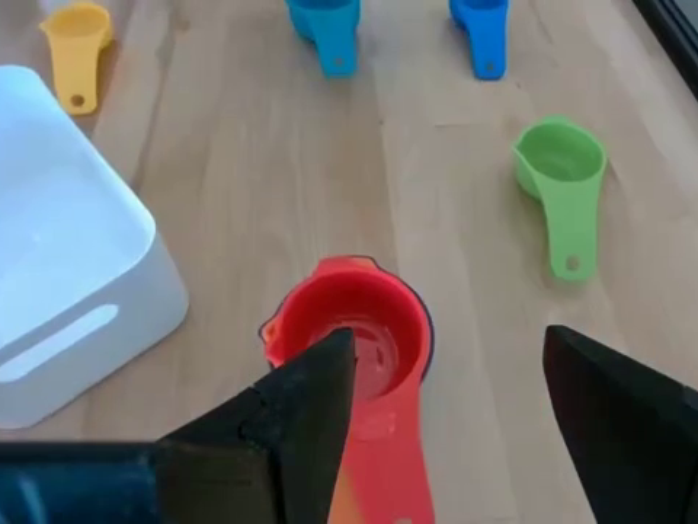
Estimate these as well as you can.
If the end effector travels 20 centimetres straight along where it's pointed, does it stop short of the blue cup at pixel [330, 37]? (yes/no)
Yes
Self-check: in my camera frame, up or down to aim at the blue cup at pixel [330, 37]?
Up
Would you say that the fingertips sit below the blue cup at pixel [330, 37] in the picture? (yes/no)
Yes
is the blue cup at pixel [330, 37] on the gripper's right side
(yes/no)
No
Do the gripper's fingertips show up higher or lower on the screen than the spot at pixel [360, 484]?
Higher
